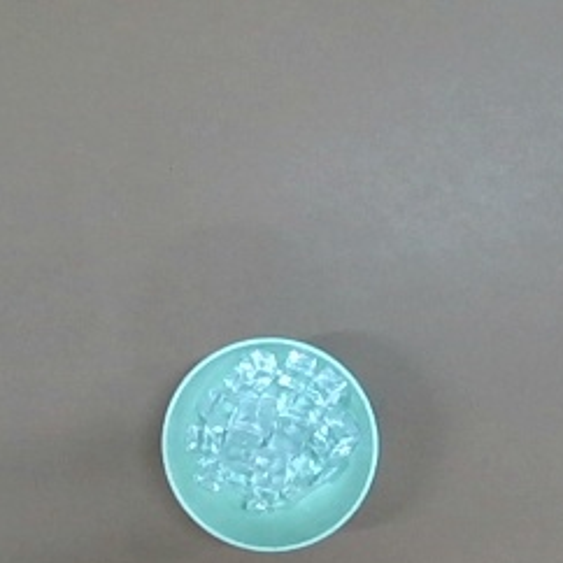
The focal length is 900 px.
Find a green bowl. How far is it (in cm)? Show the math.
Pixel: (294, 526)
Edge pixels: (194, 368), (345, 520)
Apparent span = sqrt((345 - 194)^2 + (520 - 368)^2) = 214 px
True span ≈ 13.5 cm
Depth = focal length * true span / apparent span = 900 * 13.5 / 214 = 56.8 cm
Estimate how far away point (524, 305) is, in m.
0.600
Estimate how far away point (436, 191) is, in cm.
59.4
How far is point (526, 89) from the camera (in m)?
0.587
